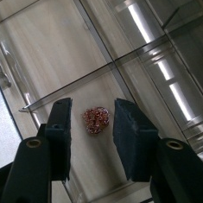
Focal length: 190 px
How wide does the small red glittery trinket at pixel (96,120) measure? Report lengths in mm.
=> 16 millimetres
